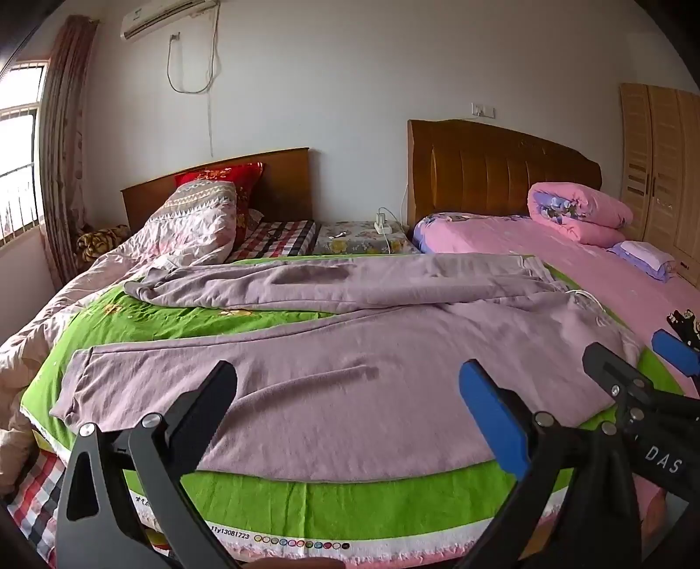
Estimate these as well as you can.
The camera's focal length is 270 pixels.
1. I'd like the distance from the camera to the point at (309,251). Answer in inches. Just the number.
52
2. I'd like the distance from the camera to the point at (351,515). Answer in inches. Just the number.
6
3. Estimate depth: the point at (522,217). Answer in inches. Just the number.
57
4. From the camera's point of view, is the point at (513,421) or the point at (249,454) farther away?
point at (249,454)
5. How far does the camera sit from the point at (257,362), in inches? Just the number.
12
6. Report the depth value at the point at (320,182). Answer in inches. Just the number.
62
